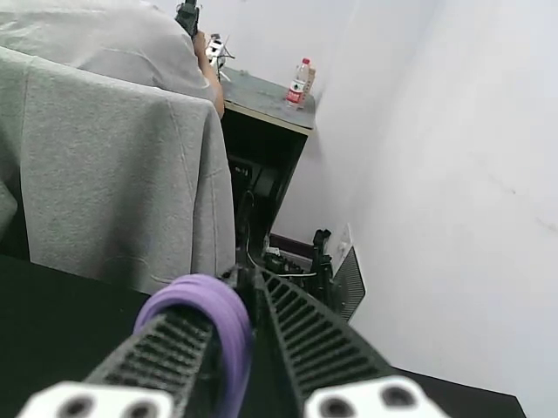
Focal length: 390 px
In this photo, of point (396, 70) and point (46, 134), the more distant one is point (396, 70).
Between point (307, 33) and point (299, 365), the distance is 178.9 centimeters.
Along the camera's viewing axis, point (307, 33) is 169.1 centimeters out.
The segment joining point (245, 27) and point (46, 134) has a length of 136.7 centimeters.
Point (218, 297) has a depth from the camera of 11.0 centimeters.
